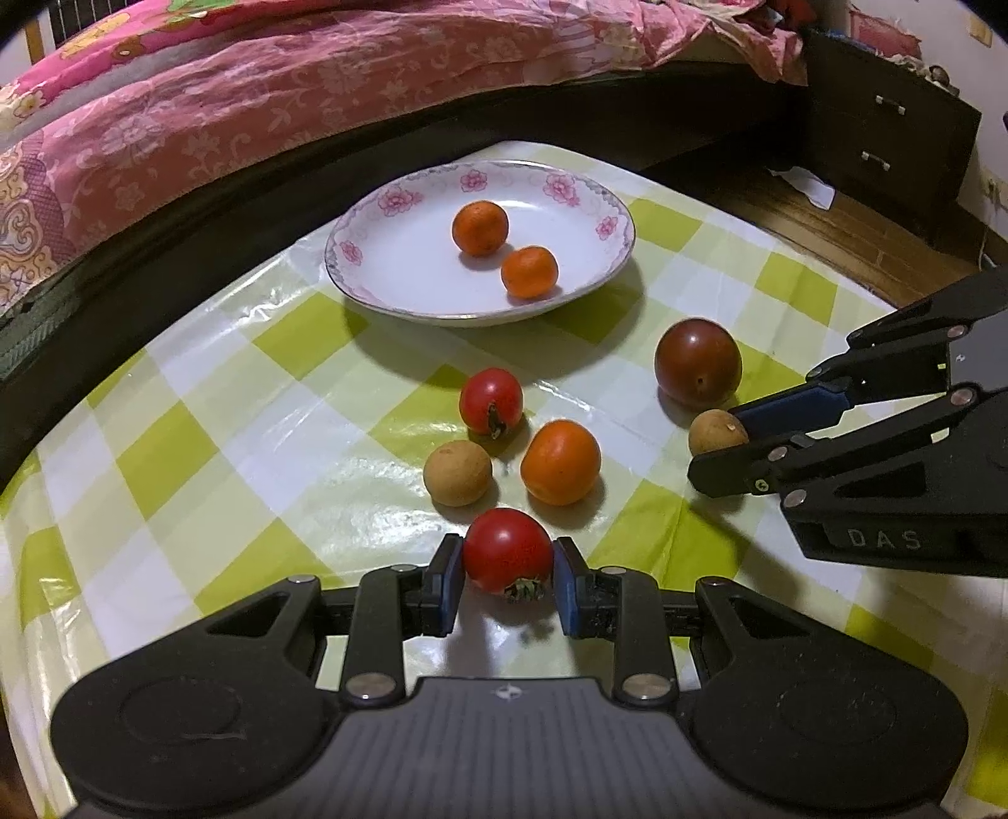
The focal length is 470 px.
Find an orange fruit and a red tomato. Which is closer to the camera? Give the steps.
Orange fruit: pixel (561, 462), depth ≈ 17.2 cm
Red tomato: pixel (508, 550), depth ≈ 13.7 cm
Depths: 13.7 < 17.2
Answer: red tomato
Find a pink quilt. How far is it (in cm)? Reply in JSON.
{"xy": [252, 108], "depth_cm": 22.5}
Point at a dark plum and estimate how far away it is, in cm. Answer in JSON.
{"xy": [698, 364], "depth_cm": 18.9}
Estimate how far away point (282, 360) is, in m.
0.24
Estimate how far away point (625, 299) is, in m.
0.26
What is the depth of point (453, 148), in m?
0.35
